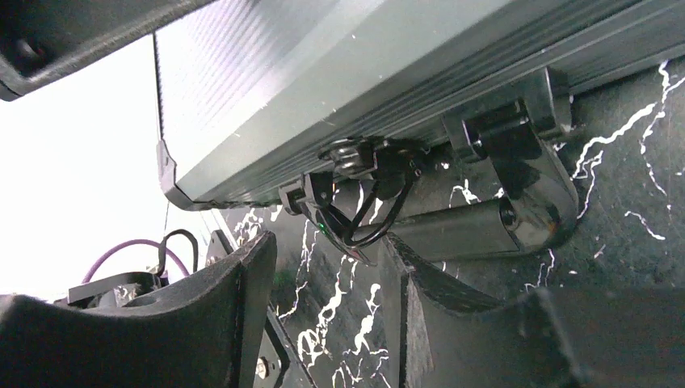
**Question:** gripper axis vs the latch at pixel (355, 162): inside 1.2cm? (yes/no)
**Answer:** No.

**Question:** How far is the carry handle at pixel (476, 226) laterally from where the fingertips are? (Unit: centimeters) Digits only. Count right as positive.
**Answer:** +6.3

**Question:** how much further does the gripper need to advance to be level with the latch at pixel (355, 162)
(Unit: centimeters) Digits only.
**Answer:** 2.1

